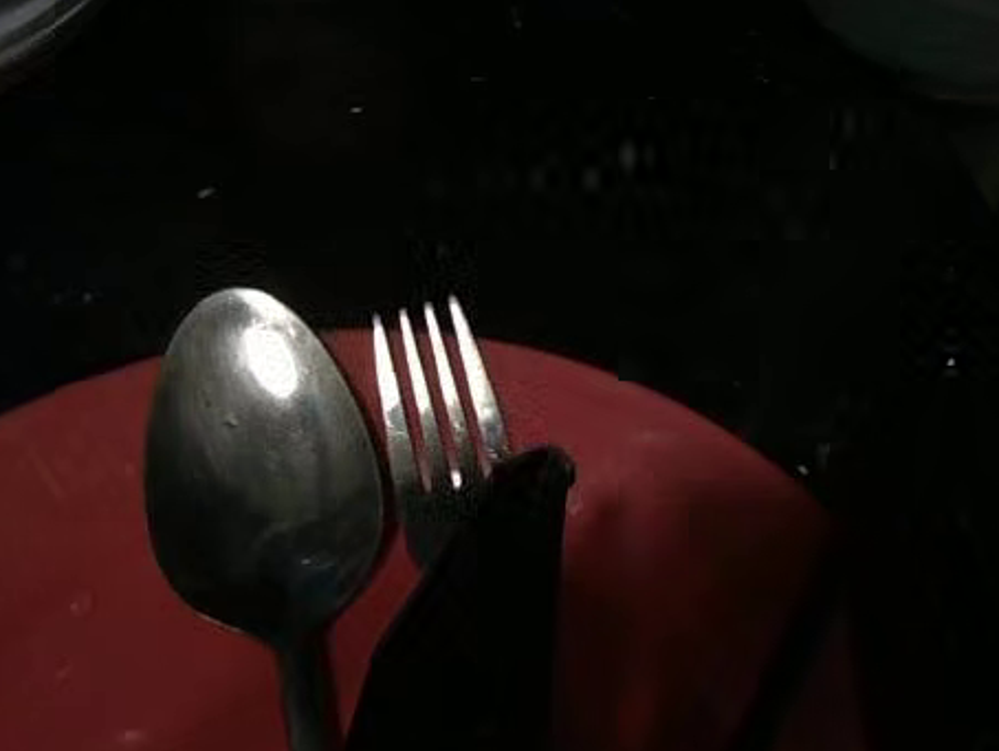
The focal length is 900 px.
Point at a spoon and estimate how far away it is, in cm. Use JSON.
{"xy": [262, 498], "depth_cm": 15.2}
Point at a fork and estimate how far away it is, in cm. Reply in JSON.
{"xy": [434, 472], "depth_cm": 16.7}
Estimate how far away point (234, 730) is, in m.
0.138
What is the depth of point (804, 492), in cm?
17.5
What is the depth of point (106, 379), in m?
0.169
